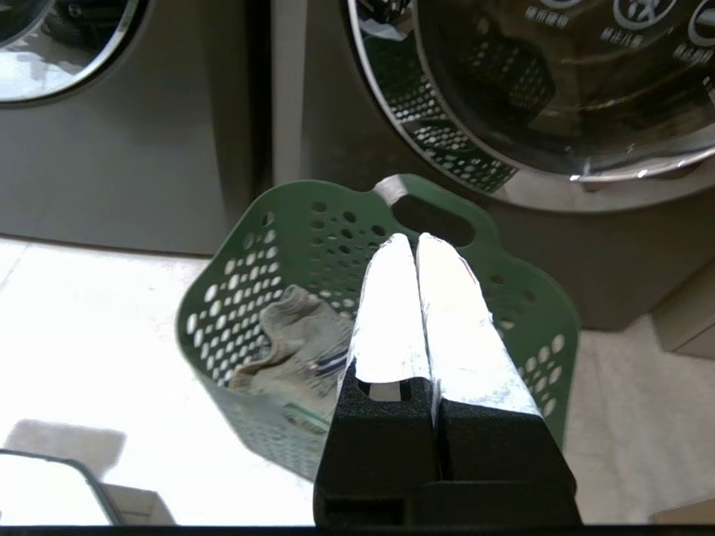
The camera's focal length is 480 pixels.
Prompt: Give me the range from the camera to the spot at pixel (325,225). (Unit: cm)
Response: 62.0 cm

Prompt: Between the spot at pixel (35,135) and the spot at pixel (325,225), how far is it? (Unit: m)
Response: 0.387 m

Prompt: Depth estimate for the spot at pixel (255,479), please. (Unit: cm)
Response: 66.8 cm

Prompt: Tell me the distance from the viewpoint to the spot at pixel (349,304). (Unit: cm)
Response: 72.1 cm

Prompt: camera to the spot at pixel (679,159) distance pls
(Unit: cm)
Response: 53.4 cm

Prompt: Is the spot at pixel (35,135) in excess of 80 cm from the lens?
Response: No

